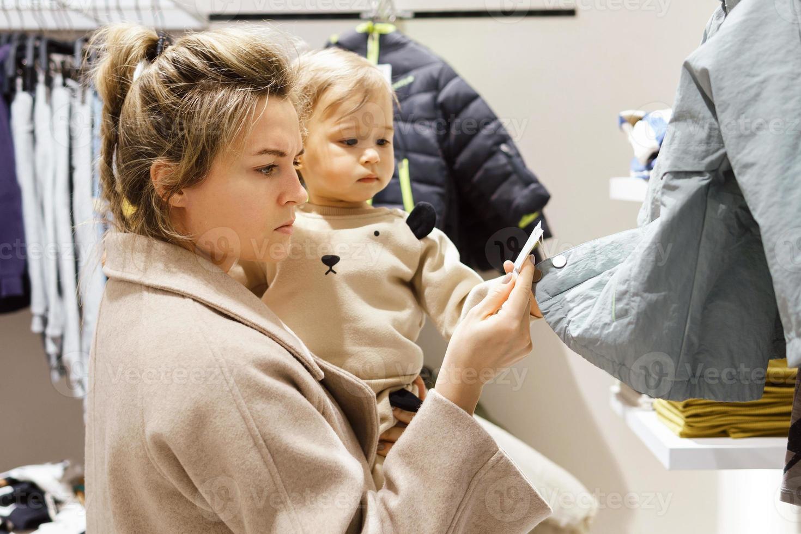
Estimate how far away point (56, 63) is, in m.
1.809
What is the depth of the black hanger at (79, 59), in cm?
179.4
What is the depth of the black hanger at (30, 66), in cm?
178.3
